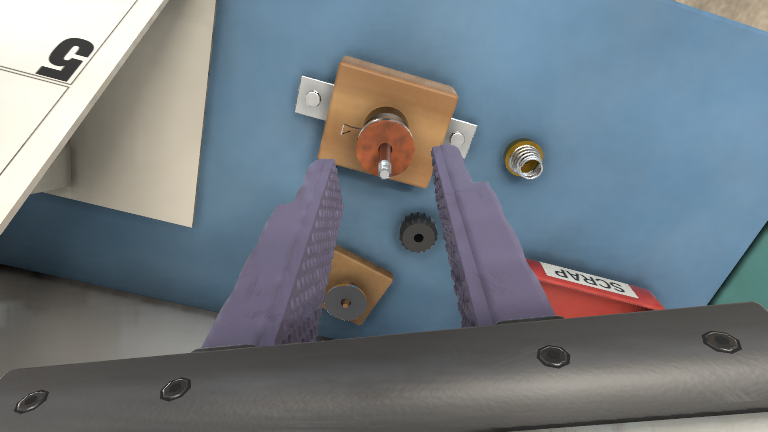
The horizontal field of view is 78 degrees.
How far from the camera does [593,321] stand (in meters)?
0.076

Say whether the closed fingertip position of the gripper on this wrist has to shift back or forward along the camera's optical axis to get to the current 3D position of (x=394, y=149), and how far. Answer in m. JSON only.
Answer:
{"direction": "forward", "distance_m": 0.035}

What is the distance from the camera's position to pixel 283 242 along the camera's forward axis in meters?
0.137

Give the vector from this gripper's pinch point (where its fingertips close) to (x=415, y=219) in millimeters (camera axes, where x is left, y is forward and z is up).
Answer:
(-20, 111, -19)

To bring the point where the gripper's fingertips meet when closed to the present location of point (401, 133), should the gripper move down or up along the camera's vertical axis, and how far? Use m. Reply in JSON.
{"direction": "up", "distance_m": 0.025}

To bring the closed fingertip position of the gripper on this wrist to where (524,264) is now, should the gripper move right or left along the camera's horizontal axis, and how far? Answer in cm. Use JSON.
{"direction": "right", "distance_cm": 3.2}

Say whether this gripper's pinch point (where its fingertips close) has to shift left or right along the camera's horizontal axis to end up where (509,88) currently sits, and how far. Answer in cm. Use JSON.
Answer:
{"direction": "right", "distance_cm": 7.7}

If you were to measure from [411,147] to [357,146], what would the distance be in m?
0.028

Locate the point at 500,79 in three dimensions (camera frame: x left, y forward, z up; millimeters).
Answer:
(-72, 290, 84)

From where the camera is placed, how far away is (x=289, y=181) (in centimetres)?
32.1

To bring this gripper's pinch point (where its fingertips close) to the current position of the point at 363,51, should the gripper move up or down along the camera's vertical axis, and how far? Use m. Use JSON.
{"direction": "up", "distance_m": 0.082}

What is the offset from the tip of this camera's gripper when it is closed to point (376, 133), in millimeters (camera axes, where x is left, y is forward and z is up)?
(5, 31, 25)

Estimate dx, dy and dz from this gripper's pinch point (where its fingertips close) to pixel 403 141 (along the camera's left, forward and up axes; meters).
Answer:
(-0.009, 0.033, 0.021)

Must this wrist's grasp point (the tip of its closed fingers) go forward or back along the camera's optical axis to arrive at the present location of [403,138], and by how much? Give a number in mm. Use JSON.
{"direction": "forward", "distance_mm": 32}

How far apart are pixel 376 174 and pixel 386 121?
0.029 metres

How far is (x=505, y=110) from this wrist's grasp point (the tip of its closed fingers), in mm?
128

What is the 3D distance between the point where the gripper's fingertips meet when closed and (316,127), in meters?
0.114

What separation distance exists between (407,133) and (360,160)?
0.028m

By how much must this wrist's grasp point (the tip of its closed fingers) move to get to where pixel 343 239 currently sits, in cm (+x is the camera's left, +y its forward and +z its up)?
(3.0, 13.3, -3.4)

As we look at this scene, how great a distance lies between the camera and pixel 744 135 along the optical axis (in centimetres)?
30.3
